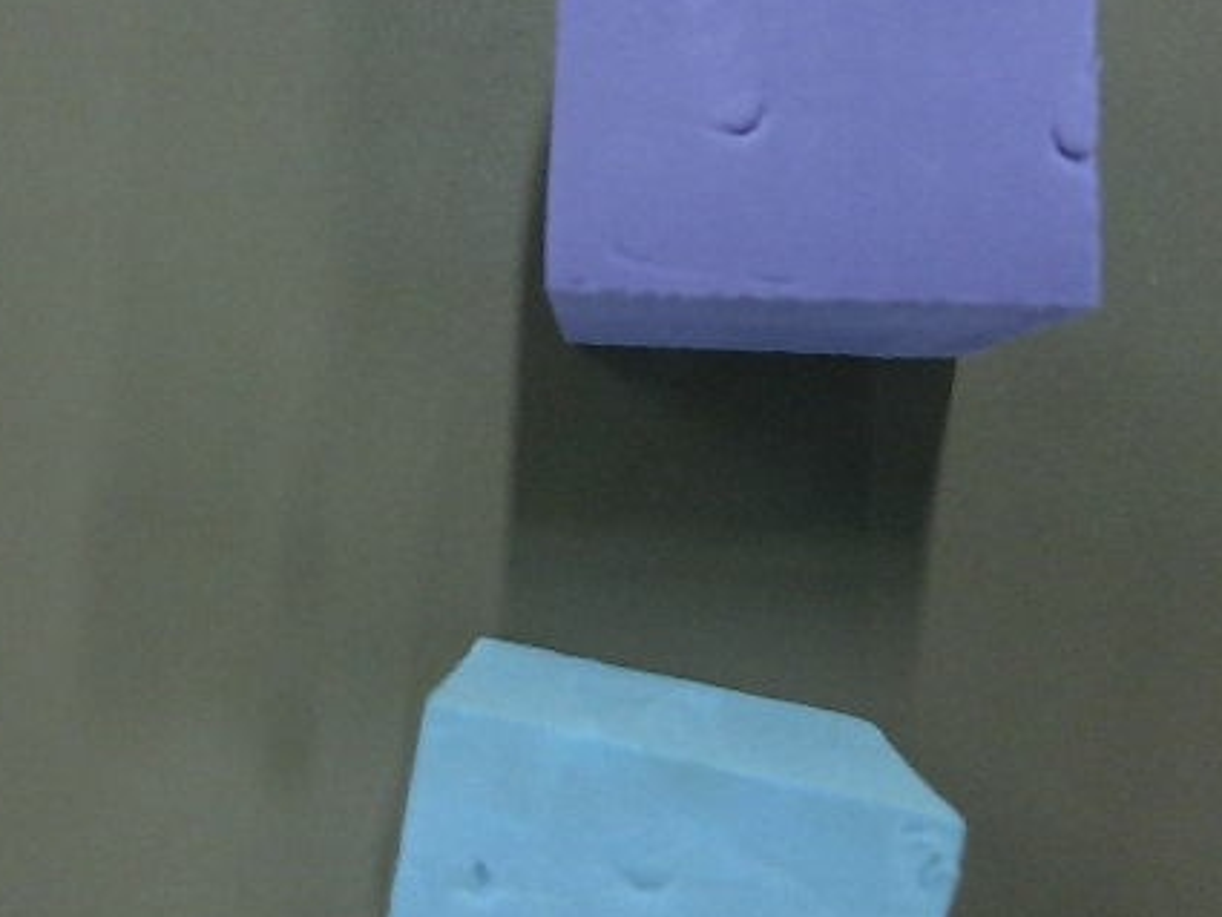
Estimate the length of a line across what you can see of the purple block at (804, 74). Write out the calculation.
Physical size: about 6.0 cm
Opposite edges: (559, 74), (1096, 74)
Apparent size = 1096 - 559 = 537 px
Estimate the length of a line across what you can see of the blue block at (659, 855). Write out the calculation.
Physical size: about 5.9 cm
Opposite edges: (406, 813), (948, 904)
Apparent size = sqrt((948 - 406)^2 + (904 - 813)^2) = 550 px
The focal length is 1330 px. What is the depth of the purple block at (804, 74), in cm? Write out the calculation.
Depth = focal length * physical size / apparent size = 1330 * 6.0 / 537 = 14.9 cm
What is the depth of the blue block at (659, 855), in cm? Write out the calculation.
Depth = focal length * physical size / apparent size = 1330 * 5.9 / 550 = 14.3 cm
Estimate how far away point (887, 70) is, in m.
0.15
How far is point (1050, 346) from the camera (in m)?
0.20
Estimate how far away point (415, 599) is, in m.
0.21
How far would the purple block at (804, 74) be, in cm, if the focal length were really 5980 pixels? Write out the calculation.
Depth = focal length * physical size / apparent size = 5980 * 6.0 / 537 = 66.8 cm
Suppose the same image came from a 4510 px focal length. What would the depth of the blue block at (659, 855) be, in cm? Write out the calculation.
Depth = focal length * physical size / apparent size = 4510 * 5.9 / 550 = 48.4 cm
